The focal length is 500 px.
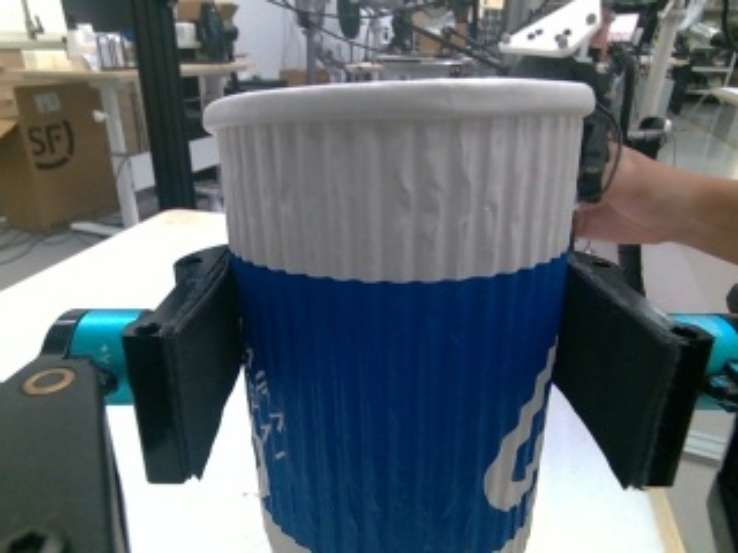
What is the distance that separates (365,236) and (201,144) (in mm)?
2607

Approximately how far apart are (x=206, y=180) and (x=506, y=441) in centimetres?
313.4

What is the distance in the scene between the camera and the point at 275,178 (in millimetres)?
74

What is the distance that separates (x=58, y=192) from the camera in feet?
7.547

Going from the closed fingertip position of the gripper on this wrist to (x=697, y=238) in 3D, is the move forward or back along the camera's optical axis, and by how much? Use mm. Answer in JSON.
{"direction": "forward", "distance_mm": 246}

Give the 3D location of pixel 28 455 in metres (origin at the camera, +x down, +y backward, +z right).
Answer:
(0.020, -0.053, -0.037)

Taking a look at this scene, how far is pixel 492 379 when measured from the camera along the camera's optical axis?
0.259 ft

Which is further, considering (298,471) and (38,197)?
(38,197)

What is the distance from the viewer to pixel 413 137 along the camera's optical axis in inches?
2.59

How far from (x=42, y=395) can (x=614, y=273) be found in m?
0.096

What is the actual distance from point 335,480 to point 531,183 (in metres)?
0.057

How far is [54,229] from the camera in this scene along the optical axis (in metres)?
2.324

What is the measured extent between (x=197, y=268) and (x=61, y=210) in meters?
2.686

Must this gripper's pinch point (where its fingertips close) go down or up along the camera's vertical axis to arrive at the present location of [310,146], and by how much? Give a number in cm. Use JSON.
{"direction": "up", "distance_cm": 2.5}

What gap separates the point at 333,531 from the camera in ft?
0.282

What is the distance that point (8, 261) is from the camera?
2.023 metres

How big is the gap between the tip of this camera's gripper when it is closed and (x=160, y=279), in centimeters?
42.9

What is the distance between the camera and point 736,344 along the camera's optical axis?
0.082 m

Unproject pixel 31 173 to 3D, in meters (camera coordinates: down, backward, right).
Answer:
(-0.461, -2.163, -1.516)

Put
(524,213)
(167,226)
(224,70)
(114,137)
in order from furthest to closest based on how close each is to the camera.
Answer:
(224,70) > (114,137) > (167,226) > (524,213)

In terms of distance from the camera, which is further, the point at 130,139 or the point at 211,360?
the point at 130,139

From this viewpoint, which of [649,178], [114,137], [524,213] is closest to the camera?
[524,213]

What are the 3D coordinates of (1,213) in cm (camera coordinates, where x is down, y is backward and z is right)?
(-32.8, -248.2, -190.0)

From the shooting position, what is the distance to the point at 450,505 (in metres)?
0.083

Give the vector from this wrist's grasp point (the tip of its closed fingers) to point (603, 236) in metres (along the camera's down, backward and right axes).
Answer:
(-0.037, -0.256, 0.165)

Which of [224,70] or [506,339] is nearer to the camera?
[506,339]

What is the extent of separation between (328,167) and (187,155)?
57.01 inches
